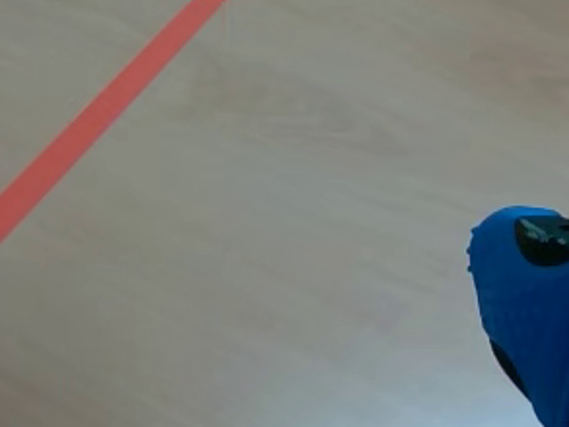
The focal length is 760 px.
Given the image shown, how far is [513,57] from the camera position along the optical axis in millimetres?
491

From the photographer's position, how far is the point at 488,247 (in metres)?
0.107

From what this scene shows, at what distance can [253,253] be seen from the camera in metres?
0.373

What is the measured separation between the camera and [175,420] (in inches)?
12.34

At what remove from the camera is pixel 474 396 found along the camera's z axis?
1.096 ft

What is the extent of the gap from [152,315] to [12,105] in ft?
0.537

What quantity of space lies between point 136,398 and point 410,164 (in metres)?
0.197

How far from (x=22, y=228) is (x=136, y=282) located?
0.220 ft

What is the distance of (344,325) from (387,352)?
0.89 inches

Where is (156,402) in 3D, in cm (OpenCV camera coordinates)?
(-5.4, 8.0, 31.8)

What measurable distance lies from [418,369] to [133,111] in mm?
213

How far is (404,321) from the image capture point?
35.5cm

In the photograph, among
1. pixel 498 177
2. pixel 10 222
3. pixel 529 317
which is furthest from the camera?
pixel 498 177

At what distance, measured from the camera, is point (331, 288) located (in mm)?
364

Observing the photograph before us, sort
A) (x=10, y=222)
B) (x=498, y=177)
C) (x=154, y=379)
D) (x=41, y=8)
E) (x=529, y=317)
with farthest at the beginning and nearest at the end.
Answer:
(x=41, y=8)
(x=498, y=177)
(x=10, y=222)
(x=154, y=379)
(x=529, y=317)

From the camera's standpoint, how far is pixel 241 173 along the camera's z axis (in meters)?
0.406

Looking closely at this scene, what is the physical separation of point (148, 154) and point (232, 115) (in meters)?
0.056

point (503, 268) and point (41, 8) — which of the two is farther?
point (41, 8)

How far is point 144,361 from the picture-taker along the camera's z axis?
1.081 ft

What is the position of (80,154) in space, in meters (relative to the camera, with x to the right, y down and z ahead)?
(-0.110, -0.032, 0.405)

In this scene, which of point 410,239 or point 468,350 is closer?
point 468,350

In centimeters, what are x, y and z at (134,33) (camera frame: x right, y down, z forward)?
(-9.5, -11.3, 47.5)

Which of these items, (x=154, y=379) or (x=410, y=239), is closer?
(x=154, y=379)
